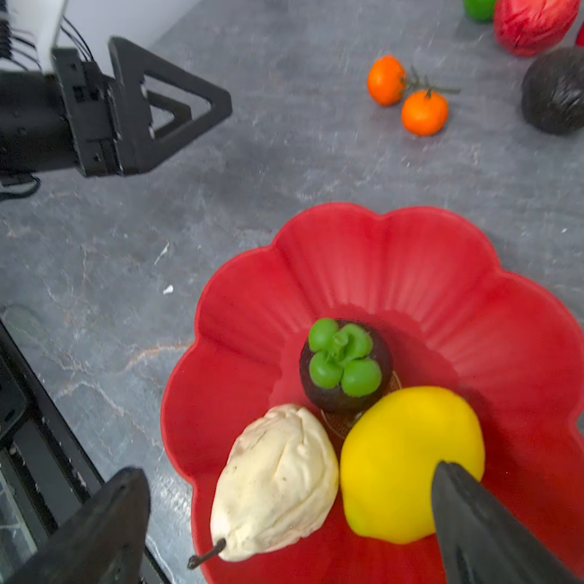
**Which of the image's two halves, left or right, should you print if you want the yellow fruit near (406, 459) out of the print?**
left

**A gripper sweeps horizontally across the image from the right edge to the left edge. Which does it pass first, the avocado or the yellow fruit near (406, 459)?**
the avocado

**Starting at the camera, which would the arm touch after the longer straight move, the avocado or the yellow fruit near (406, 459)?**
the avocado

